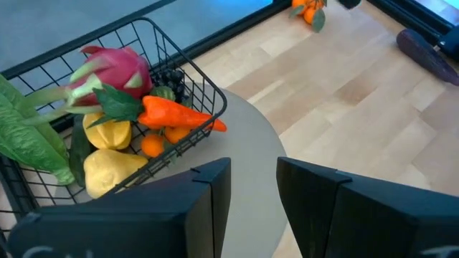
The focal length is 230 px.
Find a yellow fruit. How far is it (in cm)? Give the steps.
Pixel: (109, 135)
Opposite edges: (85, 130), (131, 132)
Apparent size = sqrt((131 - 85)^2 + (132 - 130)^2) = 46 px
Actual size ≈ 6.7 cm
Distance from the camera = focal length * actual size / apparent size = 230 * 6.7 / 46 = 33.5 cm
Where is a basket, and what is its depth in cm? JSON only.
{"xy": [32, 190], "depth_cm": 36.0}
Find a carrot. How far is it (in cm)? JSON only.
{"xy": [165, 114], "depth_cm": 30.4}
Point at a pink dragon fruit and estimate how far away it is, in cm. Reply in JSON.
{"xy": [115, 67], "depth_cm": 30.9}
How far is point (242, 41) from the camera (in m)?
0.520
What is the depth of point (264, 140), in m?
0.422
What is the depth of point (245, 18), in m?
0.533
